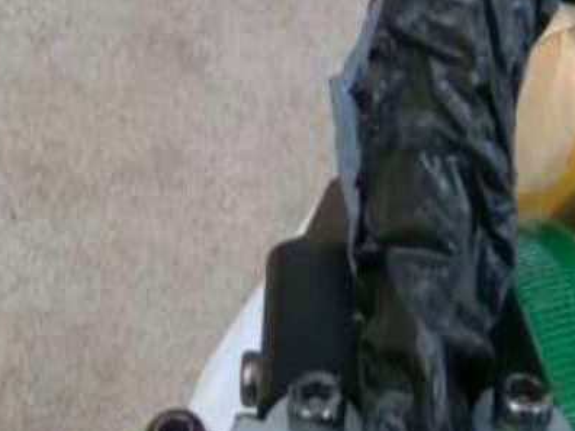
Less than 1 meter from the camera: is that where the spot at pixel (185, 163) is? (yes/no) Yes.
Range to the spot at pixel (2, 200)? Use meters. Approximately 0.55 meters.
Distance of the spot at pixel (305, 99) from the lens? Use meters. Approximately 0.79 meters.
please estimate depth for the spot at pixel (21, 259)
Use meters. I'd say 0.54 meters.
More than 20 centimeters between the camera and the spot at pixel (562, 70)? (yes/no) No.
